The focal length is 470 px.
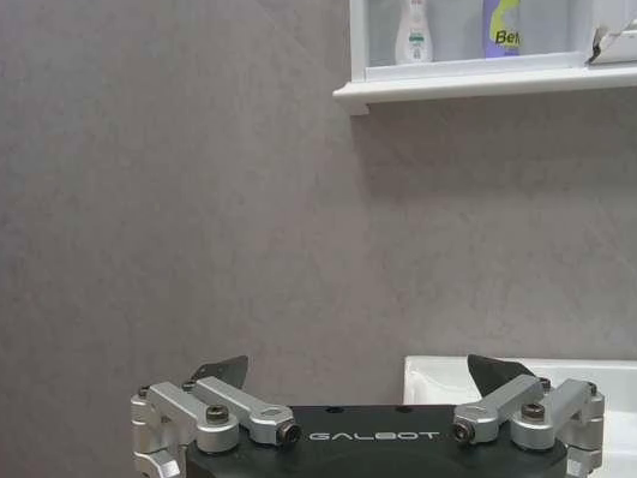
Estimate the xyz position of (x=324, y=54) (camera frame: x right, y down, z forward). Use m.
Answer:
(0.009, -0.269, 0.698)

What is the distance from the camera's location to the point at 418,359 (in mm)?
695

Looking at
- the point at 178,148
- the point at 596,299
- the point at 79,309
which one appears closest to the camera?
the point at 596,299

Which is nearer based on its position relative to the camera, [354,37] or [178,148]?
[354,37]

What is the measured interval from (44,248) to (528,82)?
79.8 centimetres

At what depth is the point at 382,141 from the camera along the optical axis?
0.69 m

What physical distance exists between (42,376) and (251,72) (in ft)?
2.15

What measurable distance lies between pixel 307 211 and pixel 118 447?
55.4 cm

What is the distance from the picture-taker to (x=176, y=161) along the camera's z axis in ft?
2.51

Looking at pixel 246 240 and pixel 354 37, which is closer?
pixel 354 37

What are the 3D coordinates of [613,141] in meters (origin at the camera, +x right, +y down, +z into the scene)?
(0.398, -0.132, 0.622)

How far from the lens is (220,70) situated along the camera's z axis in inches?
28.91

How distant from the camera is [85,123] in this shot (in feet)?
2.59

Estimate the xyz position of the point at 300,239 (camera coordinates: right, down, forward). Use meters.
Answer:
(-0.027, 0.001, 0.732)

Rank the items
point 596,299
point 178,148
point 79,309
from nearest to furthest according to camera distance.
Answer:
point 596,299, point 178,148, point 79,309

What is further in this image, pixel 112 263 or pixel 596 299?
pixel 112 263

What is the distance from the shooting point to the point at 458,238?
0.68 meters

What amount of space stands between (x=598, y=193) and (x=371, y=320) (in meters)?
0.37

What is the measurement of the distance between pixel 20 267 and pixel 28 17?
418mm

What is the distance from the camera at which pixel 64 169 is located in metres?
0.81

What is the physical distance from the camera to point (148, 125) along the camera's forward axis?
768 mm

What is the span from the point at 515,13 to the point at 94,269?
0.74 m

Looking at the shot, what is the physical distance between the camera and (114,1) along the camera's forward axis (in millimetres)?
758
